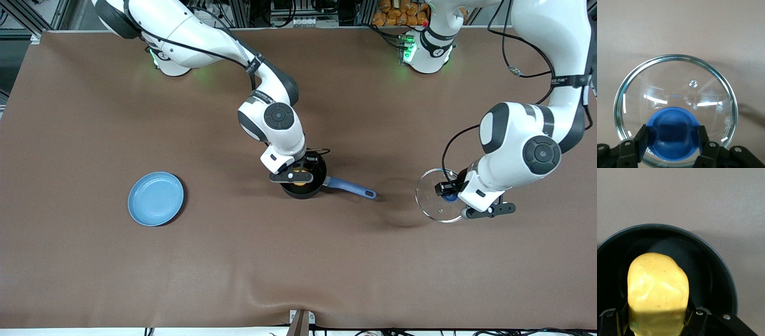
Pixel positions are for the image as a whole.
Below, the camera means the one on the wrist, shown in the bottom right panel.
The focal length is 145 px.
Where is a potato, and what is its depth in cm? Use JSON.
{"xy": [658, 292], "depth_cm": 11.0}
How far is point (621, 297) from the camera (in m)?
0.221
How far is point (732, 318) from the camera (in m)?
0.104
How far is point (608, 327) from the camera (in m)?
0.092
